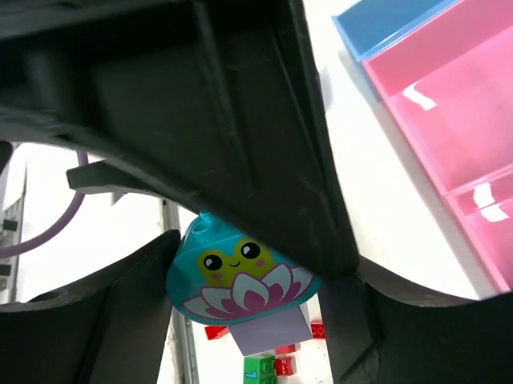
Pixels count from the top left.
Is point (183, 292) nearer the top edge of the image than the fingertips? no
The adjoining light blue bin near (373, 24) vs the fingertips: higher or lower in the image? higher
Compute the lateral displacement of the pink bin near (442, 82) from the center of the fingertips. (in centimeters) right 19.3
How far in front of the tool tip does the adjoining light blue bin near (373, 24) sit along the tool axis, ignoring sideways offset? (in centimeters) 28.4
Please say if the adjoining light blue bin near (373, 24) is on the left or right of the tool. right
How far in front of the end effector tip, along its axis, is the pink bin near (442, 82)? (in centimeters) 20.9
